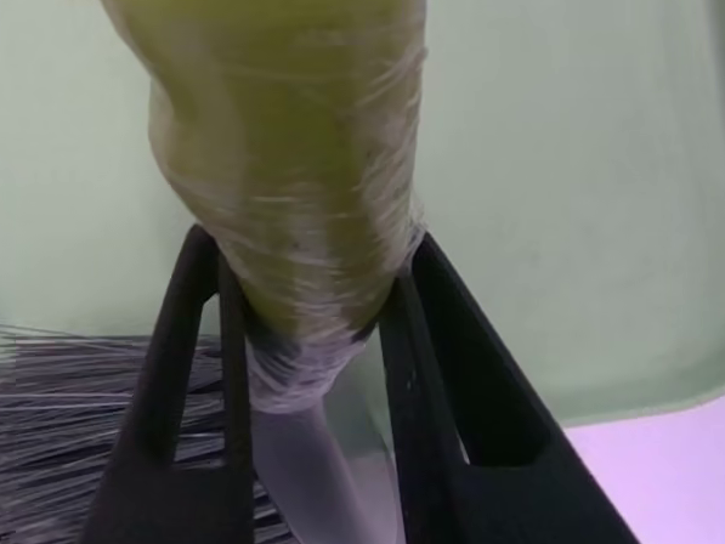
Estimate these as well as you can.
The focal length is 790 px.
Q: Taking depth into account, what's the distance between pixel (647,275) and pixel (666,401)?
A: approx 4 cm
Q: Estimate the distance that separates pixel (558,455) and pixel (651,193).
A: They're about 14 cm apart.
Q: Between pixel (558,455) and pixel (691,341), which is further from where the shot was taken?
A: Pixel (691,341) is the farther one.
Q: Find the distance between pixel (666,401) and the camera.
A: The camera is 24 cm from pixel (666,401).
Q: Estimate the camera's range to pixel (51,217).
A: 23 cm, roughly.
Q: From the camera, how far is pixel (651,193)?
A: Approximately 21 cm.
